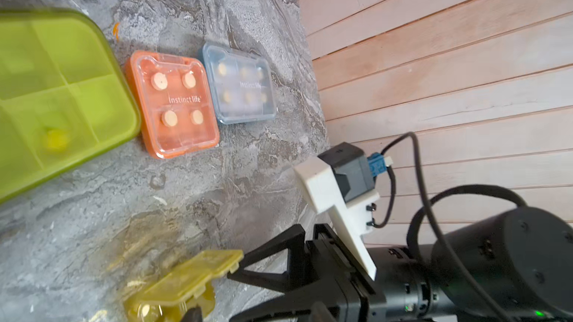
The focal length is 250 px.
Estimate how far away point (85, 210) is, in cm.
14.6
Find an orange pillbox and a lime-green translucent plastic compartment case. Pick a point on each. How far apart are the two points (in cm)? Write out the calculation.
Orange pillbox: at (166, 79), depth: about 17.6 cm
Lime-green translucent plastic compartment case: at (19, 103), depth: about 10.8 cm
Difference across the image: about 5.1 cm
Depth difference = 17.6 - 10.8 = 6.8 cm
Distance = sqrt(difference across the image^2 + depth difference^2) = sqrt(5.1^2 + 6.8^2) = 8.5 cm
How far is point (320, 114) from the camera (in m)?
0.50
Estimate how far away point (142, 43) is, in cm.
18.6
